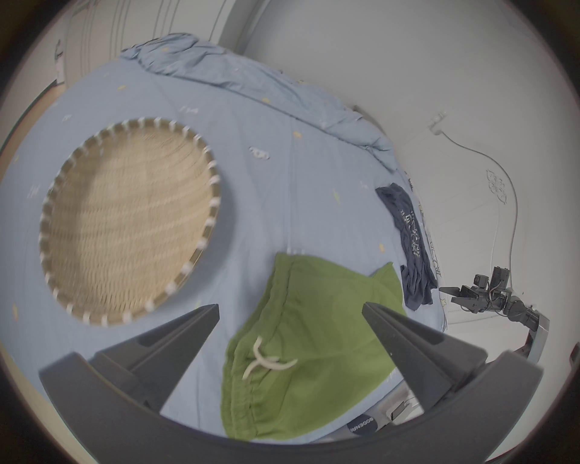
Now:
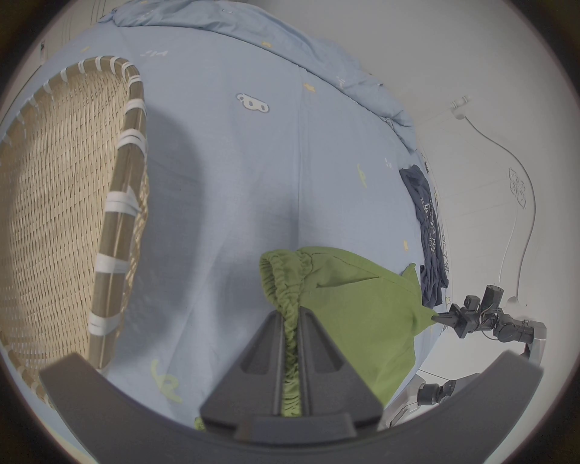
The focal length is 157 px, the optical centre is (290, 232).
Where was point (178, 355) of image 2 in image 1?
[257, 246]
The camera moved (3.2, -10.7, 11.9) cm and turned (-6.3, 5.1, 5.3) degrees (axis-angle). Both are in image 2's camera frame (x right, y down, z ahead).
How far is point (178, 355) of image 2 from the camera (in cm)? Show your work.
Same point in image 1: (257, 246)
Lens distortion: too large to triangulate
Depth ≈ 9.5 cm
